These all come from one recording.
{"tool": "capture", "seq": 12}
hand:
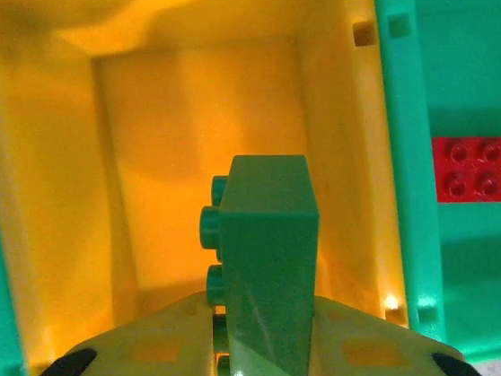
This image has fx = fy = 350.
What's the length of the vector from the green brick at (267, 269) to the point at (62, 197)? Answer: 3.5 inches
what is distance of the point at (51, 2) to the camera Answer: 4.6 inches
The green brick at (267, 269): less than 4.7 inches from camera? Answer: yes
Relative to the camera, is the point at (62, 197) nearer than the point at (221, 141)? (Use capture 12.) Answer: yes
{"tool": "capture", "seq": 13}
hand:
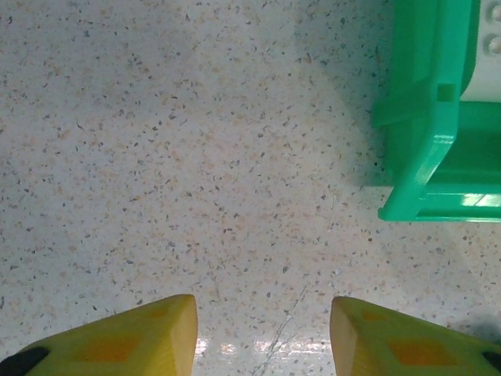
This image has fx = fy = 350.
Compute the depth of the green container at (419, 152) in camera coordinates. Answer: 5.4 inches
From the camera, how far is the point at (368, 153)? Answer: 8.1 inches
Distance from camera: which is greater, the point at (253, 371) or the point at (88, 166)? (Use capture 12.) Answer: the point at (88, 166)
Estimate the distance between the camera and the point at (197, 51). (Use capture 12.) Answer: 6.7 inches
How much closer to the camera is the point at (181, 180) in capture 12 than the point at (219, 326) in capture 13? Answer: 1.5 inches
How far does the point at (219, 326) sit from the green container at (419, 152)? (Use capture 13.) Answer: 6.1 inches
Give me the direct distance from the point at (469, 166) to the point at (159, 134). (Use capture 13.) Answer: 7.2 inches
